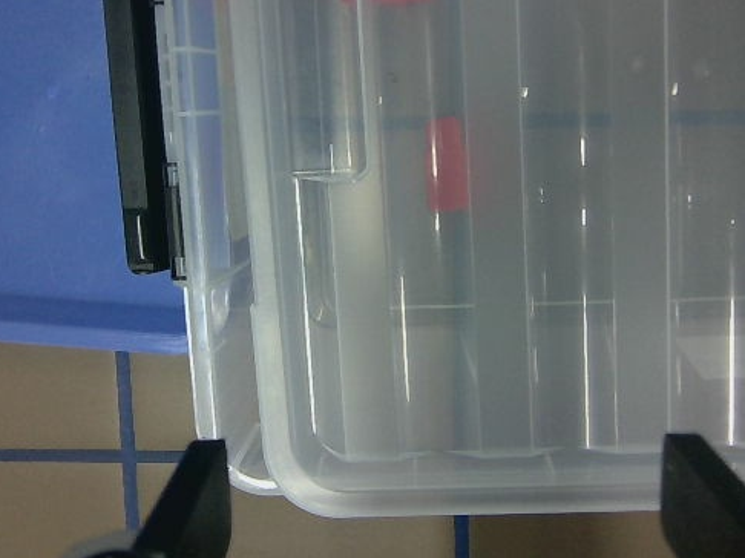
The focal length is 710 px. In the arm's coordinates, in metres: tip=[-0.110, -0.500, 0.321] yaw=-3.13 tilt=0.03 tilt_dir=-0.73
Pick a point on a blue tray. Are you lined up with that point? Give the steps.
Blue tray: at (5, 212)
Where the gripper would land: (419, 237)
Offset right in the image ≈ -0.284 m
Offset up in the image ≈ 0.020 m
Image right, in the arm's axes = (cos(yaw), sin(yaw)) = (cos(-3.13), sin(-3.13)) = (-1.000, -0.012)
Image up, in the arm's axes = (-sin(yaw), cos(yaw)) = (0.012, -1.000)
Move = offset right * image right + offset up * image up = -0.284 * (-1.000, -0.012) + 0.020 * (0.012, -1.000) = (0.284, -0.017) m
New position = tip + move = (-0.110, -0.500) + (0.284, -0.017) = (0.174, -0.517) m
Length of the move = sqrt(0.284^2 + (-0.017)^2) = 0.285 m
Lined up (within 0.02 m)? 0.285 >= 0.02, so no
